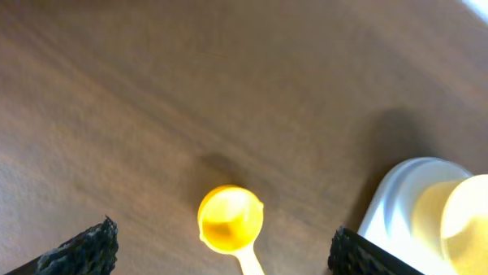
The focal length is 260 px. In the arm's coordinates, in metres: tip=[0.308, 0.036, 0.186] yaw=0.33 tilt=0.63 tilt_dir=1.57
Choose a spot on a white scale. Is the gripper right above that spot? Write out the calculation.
White scale: pixel (403, 204)
Going straight down, the gripper lands at: (185, 202)
Offset right in the image: about 0.245 m
Offset up in the image: about -0.004 m
Image right, in the arm's axes = (cos(yaw), sin(yaw)) = (cos(0.33), sin(0.33)) = (0.946, 0.324)
Image up, in the arm's axes = (-sin(yaw), cos(yaw)) = (-0.324, 0.946)
Move = offset right * image right + offset up * image up = 0.245 * (0.946, 0.324) + (-0.004) * (-0.324, 0.946) = (0.233, 0.076) m
New position = tip + move = (0.308, 0.036) + (0.233, 0.076) = (0.541, 0.112) m
Length of the move = sqrt(0.233^2 + 0.076^2) = 0.245 m
Lined up (within 0.02 m)? 0.245 >= 0.02, so no
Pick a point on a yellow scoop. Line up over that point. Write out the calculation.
Yellow scoop: pixel (230, 219)
Going straight down, the gripper lands at: (185, 202)
Offset right in the image: about 0.047 m
Offset up in the image: about -0.018 m
Image right, in the arm's axes = (cos(yaw), sin(yaw)) = (cos(0.33), sin(0.33)) = (0.946, 0.324)
Image up, in the arm's axes = (-sin(yaw), cos(yaw)) = (-0.324, 0.946)
Move = offset right * image right + offset up * image up = 0.047 * (0.946, 0.324) + (-0.018) * (-0.324, 0.946) = (0.050, -0.002) m
New position = tip + move = (0.308, 0.036) + (0.050, -0.002) = (0.358, 0.034) m
Length of the move = sqrt(0.050^2 + (-0.002)^2) = 0.050 m
Lined up before moving (within 0.02 m)? 0.050 >= 0.02, so no
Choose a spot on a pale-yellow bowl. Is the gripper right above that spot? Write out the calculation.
Pale-yellow bowl: pixel (468, 224)
Going straight down, the gripper lands at: (185, 202)
Offset right in the image: about 0.331 m
Offset up in the image: about -0.027 m
Image right, in the arm's axes = (cos(yaw), sin(yaw)) = (cos(0.33), sin(0.33)) = (0.946, 0.324)
Image up, in the arm's axes = (-sin(yaw), cos(yaw)) = (-0.324, 0.946)
Move = offset right * image right + offset up * image up = 0.331 * (0.946, 0.324) + (-0.027) * (-0.324, 0.946) = (0.322, 0.082) m
New position = tip + move = (0.308, 0.036) + (0.322, 0.082) = (0.630, 0.118) m
Length of the move = sqrt(0.322^2 + 0.082^2) = 0.332 m
Lined up (within 0.02 m)? 0.332 >= 0.02, so no
